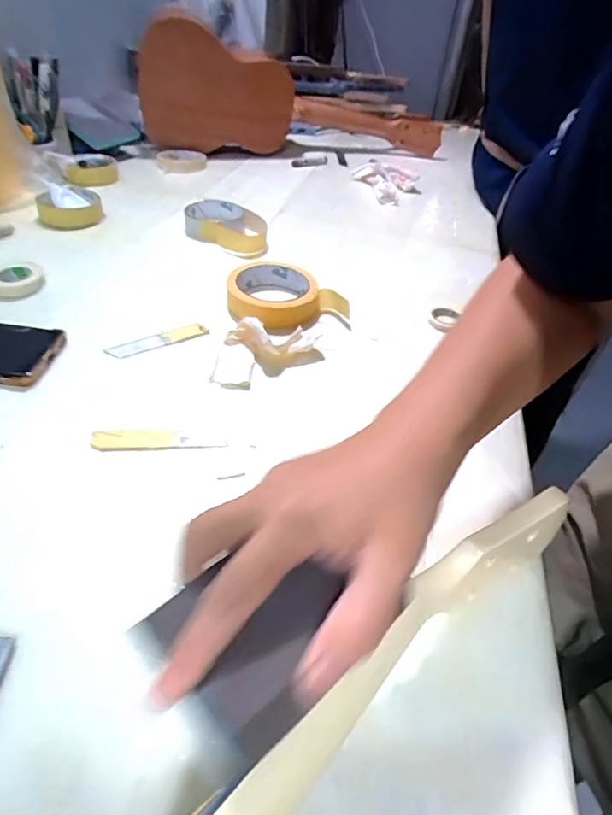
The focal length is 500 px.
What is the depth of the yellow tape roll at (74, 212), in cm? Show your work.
Endpoints: (36, 209), (102, 209)
Actual size ≈ 8.9 cm
Size in pixels = 102 - 36 = 66 px
Depth = focal length * actual size / size in pixels = 500 * 8.9 / 66 = 67.4 cm
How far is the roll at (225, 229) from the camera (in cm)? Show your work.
Endpoints: (183, 212), (267, 242)
Actual size ≈ 11.8 cm
Size in pixels = sqrt((267 - 183)^2 + (242 - 212)^2) = 89 px
Depth = focal length * actual size / size in pixels = 500 * 11.8 / 89 = 66.3 cm
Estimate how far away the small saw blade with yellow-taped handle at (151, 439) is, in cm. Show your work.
Endpoints: (90, 441), (223, 438)
Actual size ≈ 10.5 cm
Size in pixels = sqrt((223 - 90)^2 + (441 - 438)^2) = 133 px
Depth = focal length * actual size / size in pixels = 500 * 10.5 / 133 = 39.5 cm
